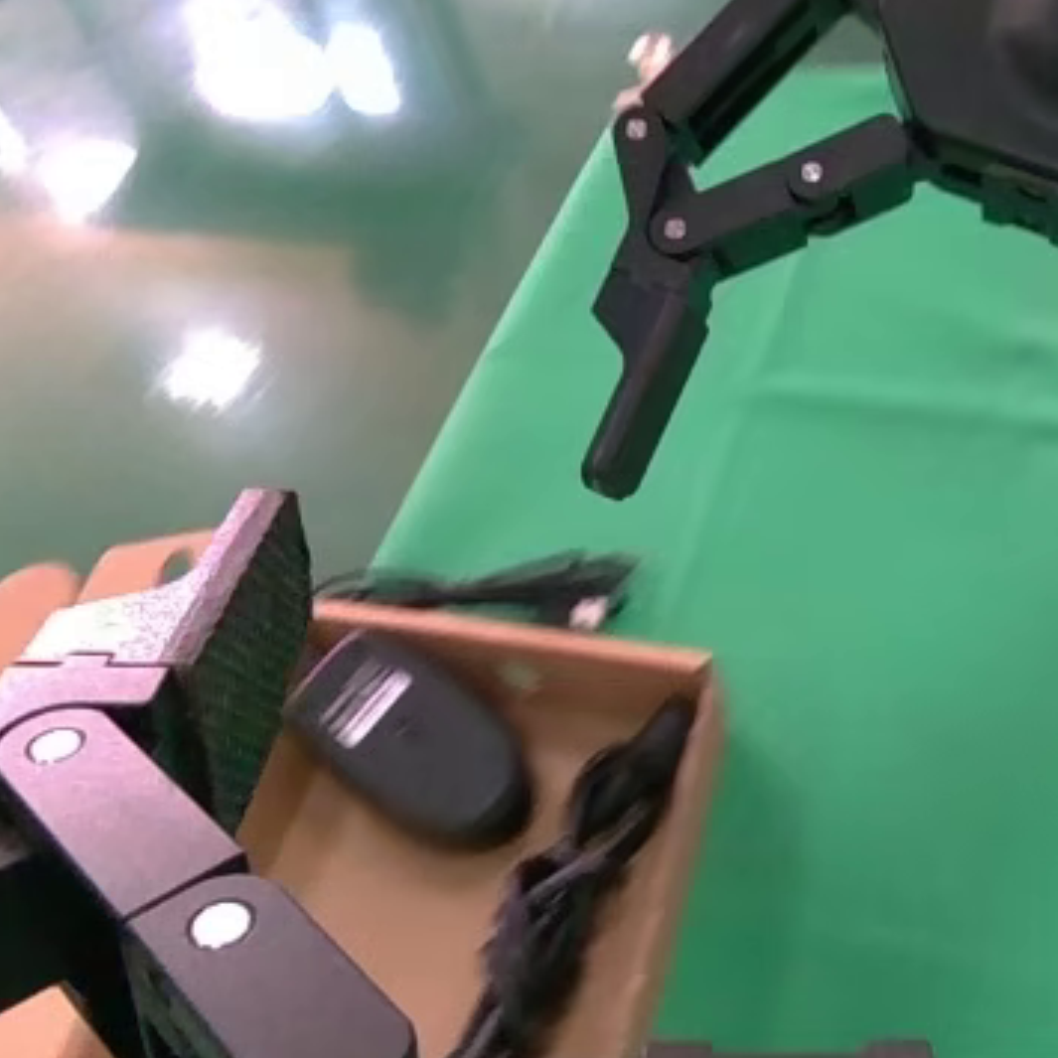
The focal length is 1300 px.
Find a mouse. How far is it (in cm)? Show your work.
Pixel: (406, 734)
Opposite edges: (370, 806), (464, 687)
Size in the image = √((464 - 370)² + (806 - 687)²) = 152 px
Real size ≈ 5.9 cm
Distance from the camera = focal length · real size / size in the image = 1300 · 5.9 / 152 = 50.5 cm
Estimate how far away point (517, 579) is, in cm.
58.2
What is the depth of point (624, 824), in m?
0.489
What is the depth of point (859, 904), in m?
0.470
